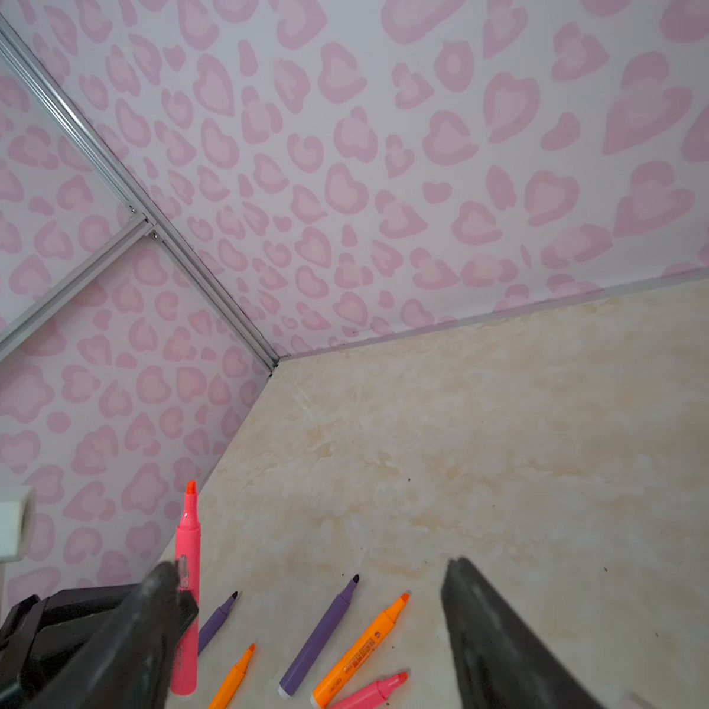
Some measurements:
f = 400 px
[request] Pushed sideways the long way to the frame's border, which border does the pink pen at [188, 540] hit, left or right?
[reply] right
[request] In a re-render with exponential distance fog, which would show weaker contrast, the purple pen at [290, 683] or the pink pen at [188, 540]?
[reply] the purple pen
